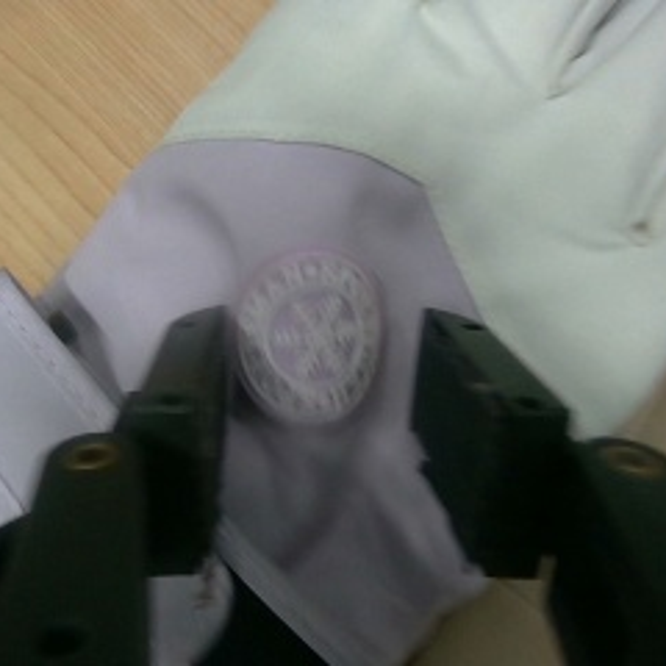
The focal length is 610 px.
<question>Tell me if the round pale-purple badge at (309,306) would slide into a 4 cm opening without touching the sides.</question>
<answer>Yes</answer>
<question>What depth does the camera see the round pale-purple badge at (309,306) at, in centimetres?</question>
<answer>About 9.5 cm</answer>
